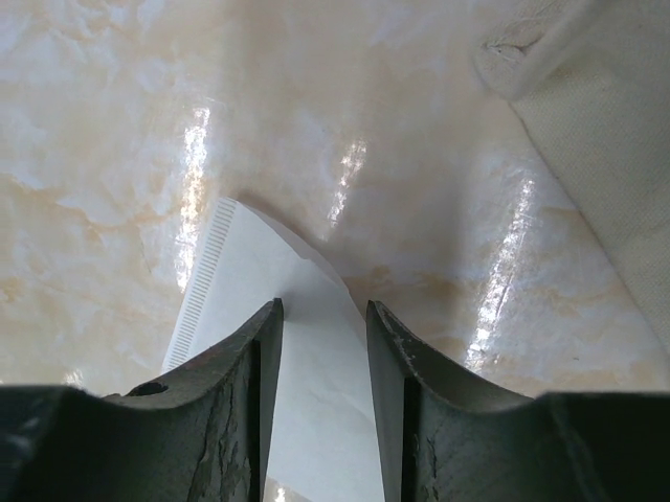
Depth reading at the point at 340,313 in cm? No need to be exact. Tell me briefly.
The point at 340,313 is at a depth of 15 centimeters.

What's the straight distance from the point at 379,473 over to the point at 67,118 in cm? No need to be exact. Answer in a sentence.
In the real scene, the point at 379,473 and the point at 67,118 are separated by 19 centimeters, point to point.

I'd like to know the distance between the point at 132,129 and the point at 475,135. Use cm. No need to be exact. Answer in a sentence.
The distance from the point at 132,129 to the point at 475,135 is 13 centimeters.

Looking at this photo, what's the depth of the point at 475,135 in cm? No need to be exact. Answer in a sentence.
The photo places the point at 475,135 at a depth of 13 centimeters.

